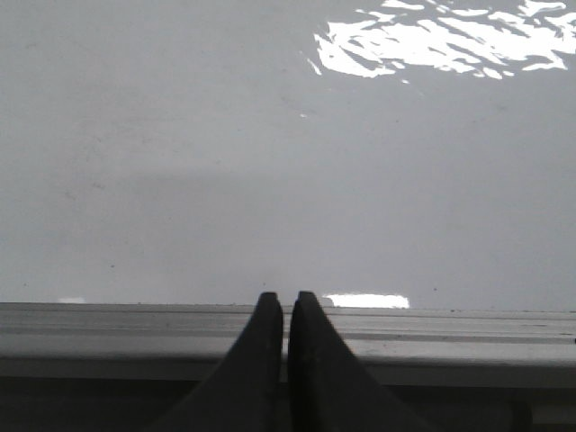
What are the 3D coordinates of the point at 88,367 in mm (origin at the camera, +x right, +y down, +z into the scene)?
(-74, 63, 165)

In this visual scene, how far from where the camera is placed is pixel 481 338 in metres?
0.167

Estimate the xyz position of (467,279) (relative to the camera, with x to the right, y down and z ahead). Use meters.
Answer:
(0.069, 0.031, 0.172)

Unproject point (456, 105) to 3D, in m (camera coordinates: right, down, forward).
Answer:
(0.068, -0.037, 0.181)

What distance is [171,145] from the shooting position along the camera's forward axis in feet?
0.609

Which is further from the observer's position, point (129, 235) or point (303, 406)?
point (129, 235)

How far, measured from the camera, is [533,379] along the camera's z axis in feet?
0.527

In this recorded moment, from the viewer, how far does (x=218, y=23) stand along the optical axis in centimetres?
19.1

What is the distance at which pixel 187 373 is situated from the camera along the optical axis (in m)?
0.164

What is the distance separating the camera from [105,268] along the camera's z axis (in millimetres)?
180

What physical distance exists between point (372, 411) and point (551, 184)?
0.145 meters

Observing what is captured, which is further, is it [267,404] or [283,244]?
[283,244]

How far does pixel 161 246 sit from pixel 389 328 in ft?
0.313

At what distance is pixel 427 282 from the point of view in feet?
0.567

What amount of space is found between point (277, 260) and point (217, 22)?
105mm

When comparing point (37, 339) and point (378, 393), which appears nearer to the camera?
point (378, 393)

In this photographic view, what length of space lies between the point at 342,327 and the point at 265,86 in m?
0.102

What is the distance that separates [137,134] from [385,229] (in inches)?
4.32

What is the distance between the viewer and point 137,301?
0.577 ft

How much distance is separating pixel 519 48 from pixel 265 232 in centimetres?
12.7

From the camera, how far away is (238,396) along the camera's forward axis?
69 mm
